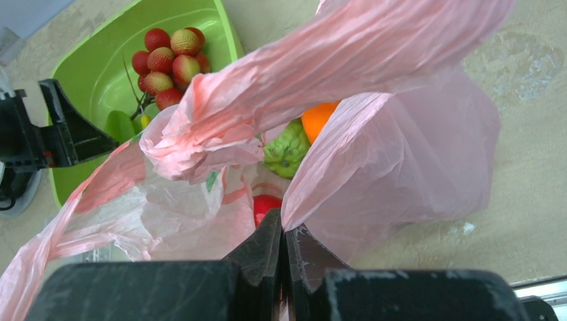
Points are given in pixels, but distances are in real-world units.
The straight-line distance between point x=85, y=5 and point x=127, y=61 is 23.6 cm.
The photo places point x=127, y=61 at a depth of 55.2 cm.
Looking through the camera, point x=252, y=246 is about 9.4 cm away.
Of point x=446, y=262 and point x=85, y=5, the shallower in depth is point x=446, y=262.
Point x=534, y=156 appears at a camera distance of 30.4 cm.
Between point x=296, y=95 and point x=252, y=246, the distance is 4.9 cm.
